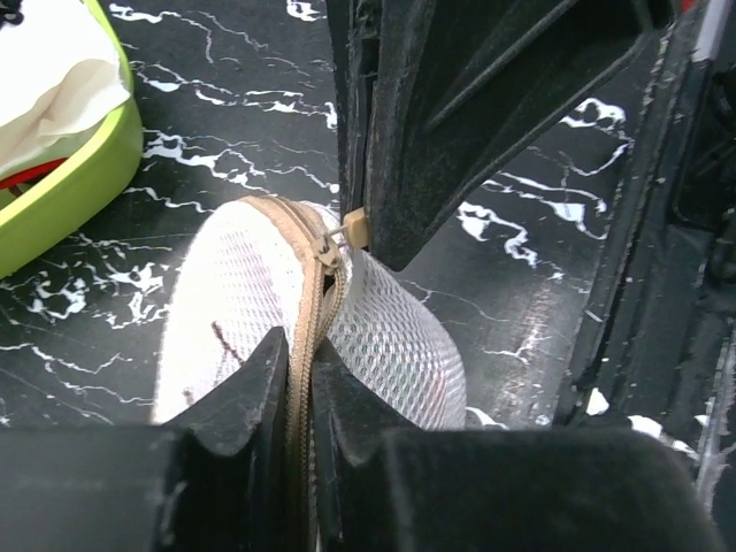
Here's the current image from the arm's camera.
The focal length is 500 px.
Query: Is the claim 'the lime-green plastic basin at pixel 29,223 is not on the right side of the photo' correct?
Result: Yes.
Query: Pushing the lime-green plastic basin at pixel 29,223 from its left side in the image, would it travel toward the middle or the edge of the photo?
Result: The middle.
